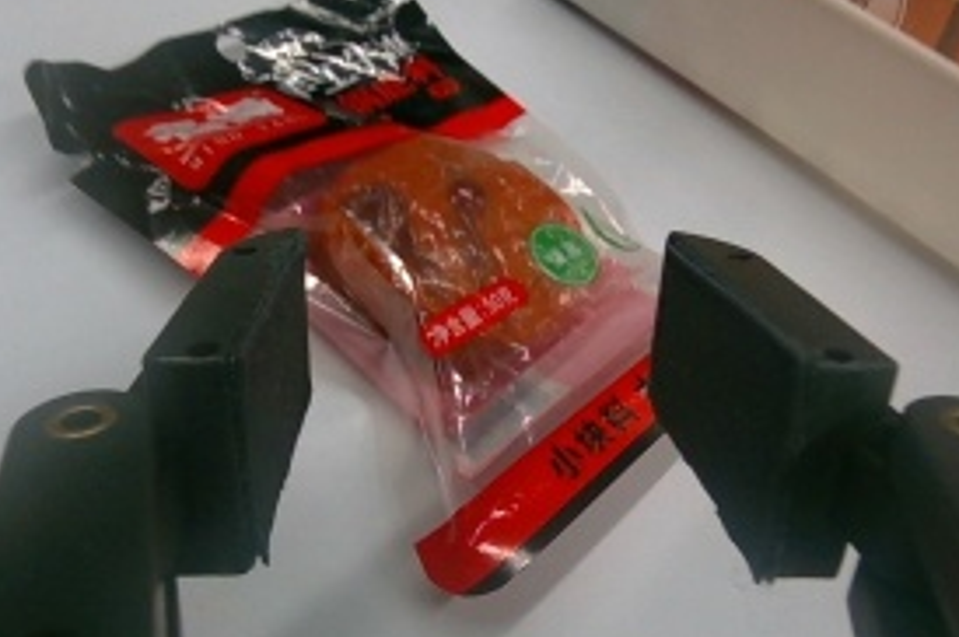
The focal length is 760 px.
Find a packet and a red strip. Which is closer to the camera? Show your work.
Packet: at (306, 120), depth ~ 18.1 cm
Red strip: at (498, 530), depth ~ 13.5 cm
Comparison: 13.5 < 18.1
Closer to the camera: red strip
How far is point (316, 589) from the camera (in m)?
0.137
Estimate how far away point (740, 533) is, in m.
0.090
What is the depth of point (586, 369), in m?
0.162
